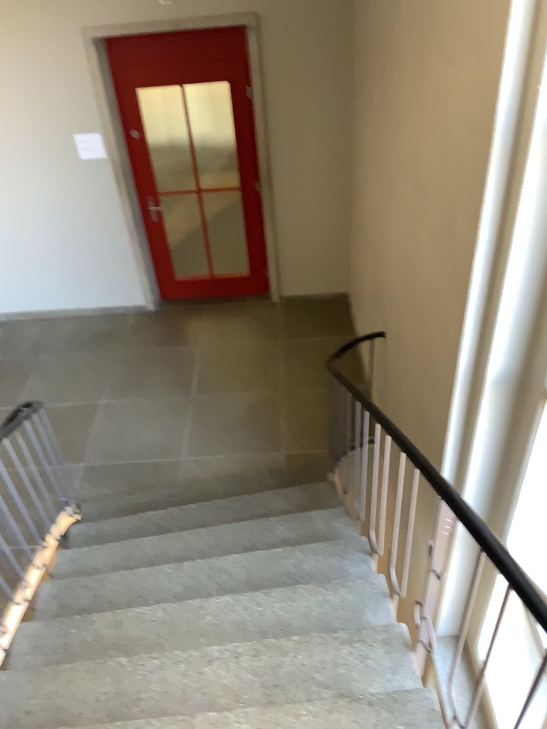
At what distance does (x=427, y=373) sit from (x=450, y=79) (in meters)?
1.17

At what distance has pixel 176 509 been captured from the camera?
3.82m

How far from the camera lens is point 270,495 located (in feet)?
12.6

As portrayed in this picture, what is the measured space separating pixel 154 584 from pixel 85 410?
225cm

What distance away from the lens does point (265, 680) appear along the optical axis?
2215 millimetres

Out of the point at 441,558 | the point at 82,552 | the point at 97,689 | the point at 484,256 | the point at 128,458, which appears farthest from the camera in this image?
the point at 128,458

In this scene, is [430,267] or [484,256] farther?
[430,267]

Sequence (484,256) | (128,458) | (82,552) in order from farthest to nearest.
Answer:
(128,458) → (82,552) → (484,256)

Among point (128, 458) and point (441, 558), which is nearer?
point (441, 558)

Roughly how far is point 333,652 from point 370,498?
0.78 meters

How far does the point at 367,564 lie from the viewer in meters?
2.86

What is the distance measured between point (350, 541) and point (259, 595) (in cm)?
60

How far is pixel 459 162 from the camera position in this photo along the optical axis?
6.61ft

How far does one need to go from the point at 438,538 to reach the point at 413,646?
21.4 inches

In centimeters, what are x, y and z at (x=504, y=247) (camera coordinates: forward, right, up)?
(189, 72, 34)

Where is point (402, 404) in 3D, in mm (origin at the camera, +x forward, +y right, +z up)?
(3381, 721, -266)

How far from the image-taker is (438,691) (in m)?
2.07

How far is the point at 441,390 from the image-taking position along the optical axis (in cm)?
237

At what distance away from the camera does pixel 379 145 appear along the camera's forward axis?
3.67 meters

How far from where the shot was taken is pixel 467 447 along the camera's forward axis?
7.81ft

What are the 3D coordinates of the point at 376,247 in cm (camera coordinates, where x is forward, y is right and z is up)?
(405, 69, 73)

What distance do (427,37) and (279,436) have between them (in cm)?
289

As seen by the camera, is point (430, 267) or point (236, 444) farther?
point (236, 444)
